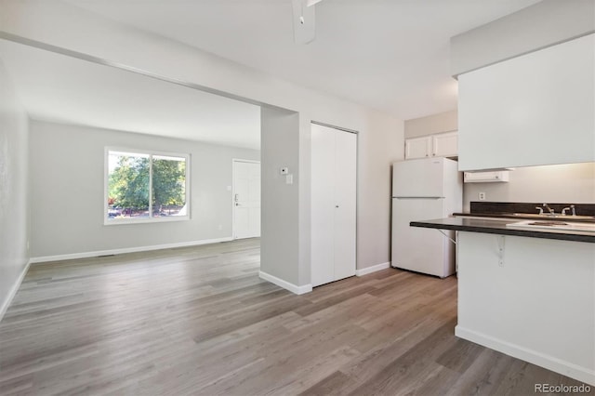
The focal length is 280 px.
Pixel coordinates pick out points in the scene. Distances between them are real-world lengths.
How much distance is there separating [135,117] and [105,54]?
9.39ft

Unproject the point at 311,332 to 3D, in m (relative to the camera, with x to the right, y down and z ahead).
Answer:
(0.12, 1.14, 2.35)

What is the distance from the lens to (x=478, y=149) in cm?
218

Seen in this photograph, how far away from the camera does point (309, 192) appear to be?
335cm

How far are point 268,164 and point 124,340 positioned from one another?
2416 mm

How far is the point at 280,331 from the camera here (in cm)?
237

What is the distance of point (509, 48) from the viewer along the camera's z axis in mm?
2029

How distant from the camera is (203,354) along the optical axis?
202 cm

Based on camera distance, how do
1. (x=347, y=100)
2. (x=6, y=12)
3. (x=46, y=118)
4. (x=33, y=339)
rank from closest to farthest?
(x=6, y=12), (x=33, y=339), (x=347, y=100), (x=46, y=118)

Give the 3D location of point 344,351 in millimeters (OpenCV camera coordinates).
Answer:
(349, 1143, 2049)

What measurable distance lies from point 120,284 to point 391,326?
3354mm

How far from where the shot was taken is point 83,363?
6.25 feet

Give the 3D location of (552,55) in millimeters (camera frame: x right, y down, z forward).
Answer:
(1714, -958, 1852)

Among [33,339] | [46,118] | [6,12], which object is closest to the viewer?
[6,12]

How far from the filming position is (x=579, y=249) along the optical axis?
1749mm

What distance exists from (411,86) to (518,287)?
240 cm

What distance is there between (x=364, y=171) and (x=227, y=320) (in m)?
2.70

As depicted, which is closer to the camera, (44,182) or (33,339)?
(33,339)

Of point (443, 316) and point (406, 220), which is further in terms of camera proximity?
point (406, 220)

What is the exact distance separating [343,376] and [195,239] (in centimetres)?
545

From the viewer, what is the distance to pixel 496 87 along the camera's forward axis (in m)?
2.09

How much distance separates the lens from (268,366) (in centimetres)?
187
